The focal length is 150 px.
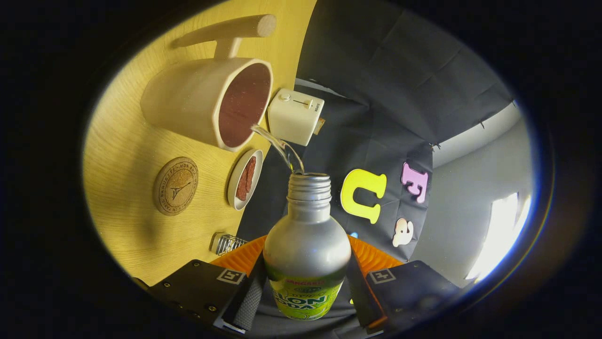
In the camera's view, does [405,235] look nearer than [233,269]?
No

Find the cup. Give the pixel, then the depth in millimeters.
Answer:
(211,101), 52 millimeters

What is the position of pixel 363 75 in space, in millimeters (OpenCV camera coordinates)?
(342, -670, 661)

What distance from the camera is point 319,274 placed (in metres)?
0.079

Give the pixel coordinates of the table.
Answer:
(127, 155)

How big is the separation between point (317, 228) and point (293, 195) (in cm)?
2.9

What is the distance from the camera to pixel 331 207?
74.5 centimetres

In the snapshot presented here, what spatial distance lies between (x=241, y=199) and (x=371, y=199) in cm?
69.4

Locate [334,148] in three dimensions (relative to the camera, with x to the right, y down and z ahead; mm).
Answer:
(160, -165, 794)

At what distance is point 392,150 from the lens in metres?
0.896

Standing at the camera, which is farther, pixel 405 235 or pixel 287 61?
pixel 405 235

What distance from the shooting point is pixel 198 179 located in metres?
0.200

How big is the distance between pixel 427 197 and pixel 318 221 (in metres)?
1.323

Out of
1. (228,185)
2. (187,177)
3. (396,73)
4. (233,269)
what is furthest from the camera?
(396,73)

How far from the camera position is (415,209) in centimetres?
89.7

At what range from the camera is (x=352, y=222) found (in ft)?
2.492

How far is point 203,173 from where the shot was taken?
214mm

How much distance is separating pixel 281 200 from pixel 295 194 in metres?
0.615

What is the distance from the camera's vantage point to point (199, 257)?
0.235 m

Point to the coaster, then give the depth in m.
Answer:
(175, 186), 0.142 m
